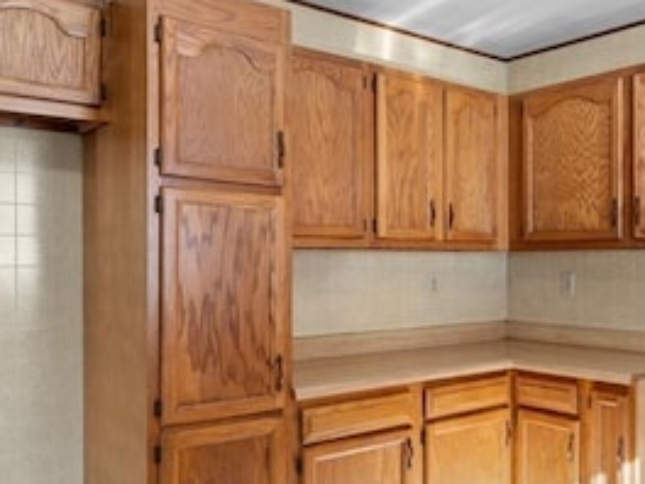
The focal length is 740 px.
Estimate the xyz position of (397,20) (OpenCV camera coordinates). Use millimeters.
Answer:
(371, -1040, 3512)

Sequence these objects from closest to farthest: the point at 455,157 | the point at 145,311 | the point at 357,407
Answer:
the point at 145,311 < the point at 357,407 < the point at 455,157

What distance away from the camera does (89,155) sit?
2.77 m

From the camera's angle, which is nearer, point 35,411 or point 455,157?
point 35,411

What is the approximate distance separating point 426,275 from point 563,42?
139 cm

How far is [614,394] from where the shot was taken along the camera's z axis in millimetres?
2722

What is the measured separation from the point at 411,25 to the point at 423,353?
62.1 inches

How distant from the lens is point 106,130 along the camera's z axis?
264 cm

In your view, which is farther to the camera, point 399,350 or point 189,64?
point 399,350

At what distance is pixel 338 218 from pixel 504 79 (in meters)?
1.49

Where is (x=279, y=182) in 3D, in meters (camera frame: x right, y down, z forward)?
(-0.13, -0.20, 2.61)

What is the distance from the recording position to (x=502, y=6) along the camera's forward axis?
322 centimetres

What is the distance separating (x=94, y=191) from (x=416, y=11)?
1613 mm

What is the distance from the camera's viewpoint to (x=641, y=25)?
10.8 feet

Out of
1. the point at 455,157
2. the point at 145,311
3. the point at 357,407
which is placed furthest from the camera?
the point at 455,157

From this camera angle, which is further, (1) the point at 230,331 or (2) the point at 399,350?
(2) the point at 399,350

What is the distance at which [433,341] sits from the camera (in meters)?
3.75

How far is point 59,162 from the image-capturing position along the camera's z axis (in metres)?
2.80

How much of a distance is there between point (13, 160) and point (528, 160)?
2.24 metres

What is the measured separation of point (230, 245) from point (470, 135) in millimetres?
1616

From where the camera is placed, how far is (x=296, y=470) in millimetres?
2662

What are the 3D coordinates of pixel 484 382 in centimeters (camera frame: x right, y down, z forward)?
(71, 61, 312)

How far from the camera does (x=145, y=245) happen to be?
2368 mm
